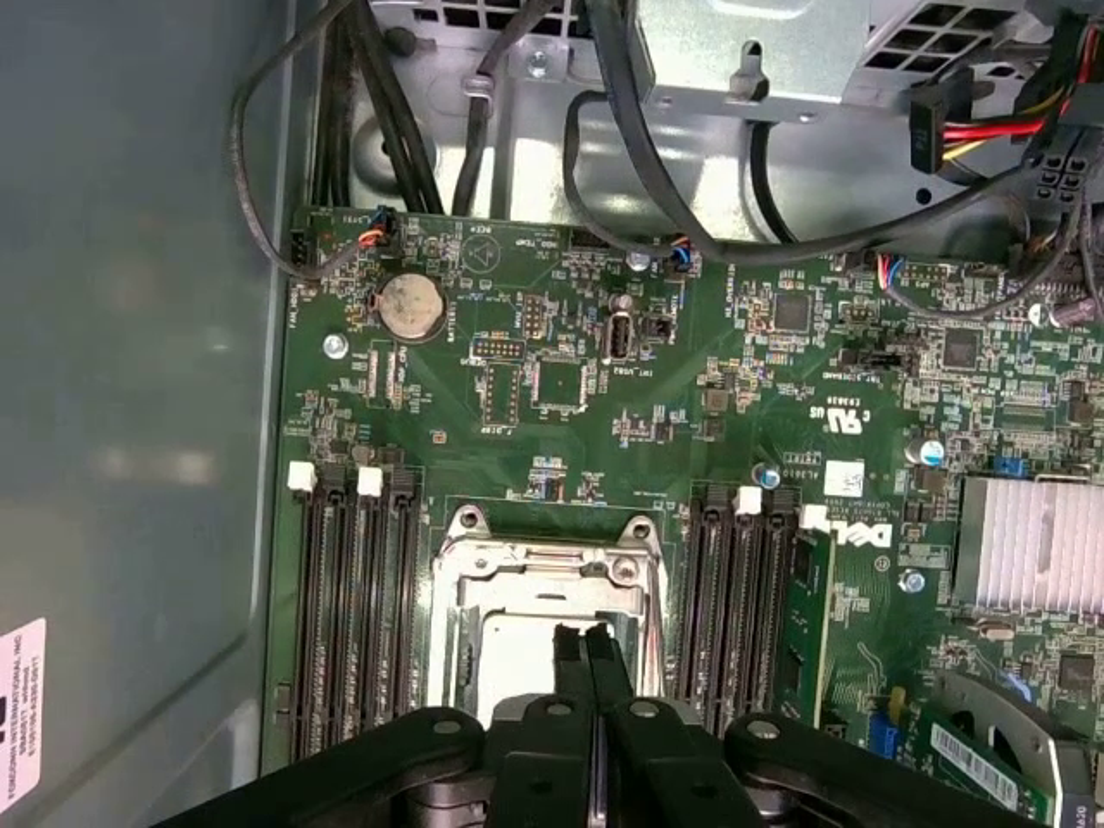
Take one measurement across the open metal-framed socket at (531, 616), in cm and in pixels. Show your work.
True size ~ 7.6 cm
Endpoints: (431, 612), (664, 623)
Size in the image = sqrt((664 - 431)**2 + (623 - 612)**2) = 233 px
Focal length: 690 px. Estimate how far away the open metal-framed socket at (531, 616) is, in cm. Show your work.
Distance from the camera = focal length * true size / size in the image = 690 * 7.6 / 233 = 22.5 cm
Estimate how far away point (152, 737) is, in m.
0.16
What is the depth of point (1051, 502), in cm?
22.2
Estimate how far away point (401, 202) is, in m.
0.23
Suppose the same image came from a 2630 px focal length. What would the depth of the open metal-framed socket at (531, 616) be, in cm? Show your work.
Distance from the camera = focal length * true size / size in the image = 2630 * 7.6 / 233 = 85.8 cm
